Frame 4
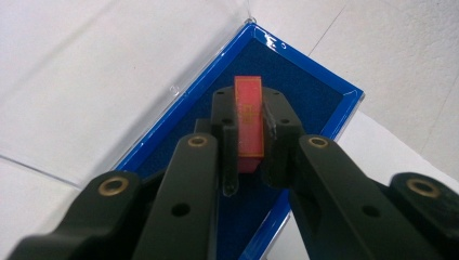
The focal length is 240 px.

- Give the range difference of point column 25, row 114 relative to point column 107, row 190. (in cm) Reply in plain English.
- Point column 25, row 114 is 8.1 cm farther back.
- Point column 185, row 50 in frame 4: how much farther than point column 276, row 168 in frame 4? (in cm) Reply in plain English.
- Around 7.4 cm, I think.
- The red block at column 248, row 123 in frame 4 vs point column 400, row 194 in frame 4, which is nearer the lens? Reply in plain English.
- It's point column 400, row 194 in frame 4.
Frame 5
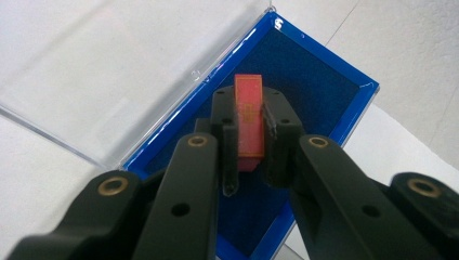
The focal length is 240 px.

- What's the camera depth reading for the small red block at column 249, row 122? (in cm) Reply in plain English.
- It's 10.1 cm away.
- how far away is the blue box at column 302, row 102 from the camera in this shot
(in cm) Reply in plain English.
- I'd say 13.6 cm.
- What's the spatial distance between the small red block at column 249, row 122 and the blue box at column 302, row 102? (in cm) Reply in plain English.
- Around 5.0 cm, point to point.
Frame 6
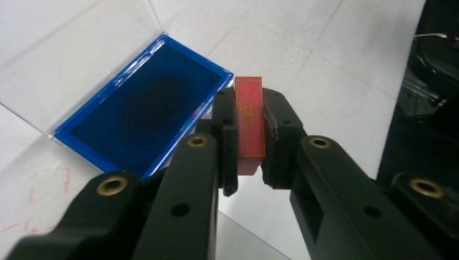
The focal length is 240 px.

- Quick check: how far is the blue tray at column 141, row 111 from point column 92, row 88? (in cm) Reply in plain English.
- approx 6.1 cm
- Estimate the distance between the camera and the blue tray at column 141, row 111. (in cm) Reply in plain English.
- The depth is 19.4 cm.
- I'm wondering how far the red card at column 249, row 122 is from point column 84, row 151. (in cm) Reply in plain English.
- ~13.9 cm
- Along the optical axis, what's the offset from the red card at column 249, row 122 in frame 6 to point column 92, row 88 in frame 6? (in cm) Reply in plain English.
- It's 11.3 cm deeper.
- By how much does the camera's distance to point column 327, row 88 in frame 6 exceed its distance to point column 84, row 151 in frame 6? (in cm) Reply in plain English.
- Point column 327, row 88 in frame 6 sits 7.8 cm further back.
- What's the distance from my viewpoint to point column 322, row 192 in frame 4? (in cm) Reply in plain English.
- About 6.2 cm from the camera.
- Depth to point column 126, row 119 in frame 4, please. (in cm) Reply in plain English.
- 14.5 cm from the camera.
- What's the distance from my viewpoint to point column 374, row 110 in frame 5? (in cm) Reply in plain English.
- Roughly 15.4 cm.
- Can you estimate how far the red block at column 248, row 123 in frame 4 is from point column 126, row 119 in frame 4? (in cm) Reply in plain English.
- Close to 8.4 cm.
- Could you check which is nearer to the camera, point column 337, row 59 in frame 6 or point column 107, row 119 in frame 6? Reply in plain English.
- The nearer one is point column 107, row 119 in frame 6.
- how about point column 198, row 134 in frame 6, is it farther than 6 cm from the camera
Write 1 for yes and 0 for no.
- 1
